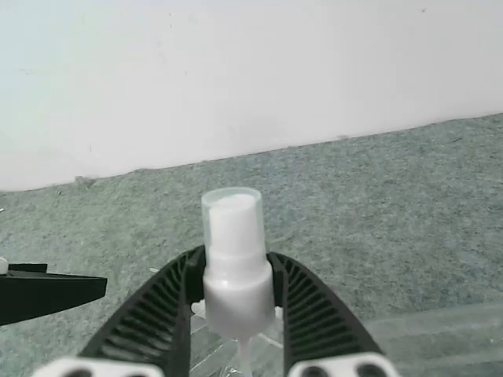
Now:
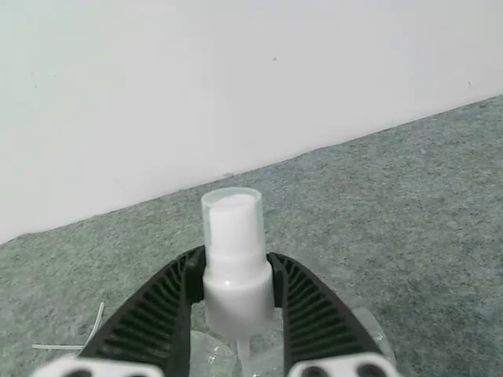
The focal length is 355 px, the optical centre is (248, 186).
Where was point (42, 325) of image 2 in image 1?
[155, 252]
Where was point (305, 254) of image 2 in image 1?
[427, 233]
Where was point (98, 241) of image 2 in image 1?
[207, 185]
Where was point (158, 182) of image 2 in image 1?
[268, 136]
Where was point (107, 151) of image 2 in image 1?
[225, 99]
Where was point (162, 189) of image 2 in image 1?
[270, 144]
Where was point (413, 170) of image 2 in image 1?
out of view
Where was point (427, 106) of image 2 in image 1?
out of view
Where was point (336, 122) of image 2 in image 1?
[479, 91]
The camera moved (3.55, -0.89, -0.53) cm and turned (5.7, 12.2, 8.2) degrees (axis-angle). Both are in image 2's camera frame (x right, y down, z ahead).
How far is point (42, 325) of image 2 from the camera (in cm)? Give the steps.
Same point in image 1: (155, 252)
Lens distortion: small
Corrected for the turn = (155, 252) rotated by (-5.7, -12.2, -8.2) degrees = (79, 316)
Parallax in x = 79 - 42 = 37 px
Pixels from centre = 79 - 248 = -169 px
Depth = (focal length * move right - pixels from centre * move ahead) / parallax = (355 * 3.55 - (-169) * (-0.53)) / 37 = (1260.25 - 89.57) / 37 = 1170.68 / 37 = 31.6 cm
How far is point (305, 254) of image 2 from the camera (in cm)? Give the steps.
Same point in image 1: (427, 233)
Lens distortion: small
Corrected for the turn = (427, 233) rotated by (-5.7, -12.2, -8.2) degrees = (349, 245)
Parallax in x = 349 - 305 = 44 px
Pixels from centre = 349 - 248 = 101 px
Depth = (focal length * move right - pixels from centre * move ahead) / parallax = (355 * 3.55 - 101 * (-0.53)) / 44 = (1260.25 - (-53.53)) / 44 = 1313.78 / 44 = 29.9 cm
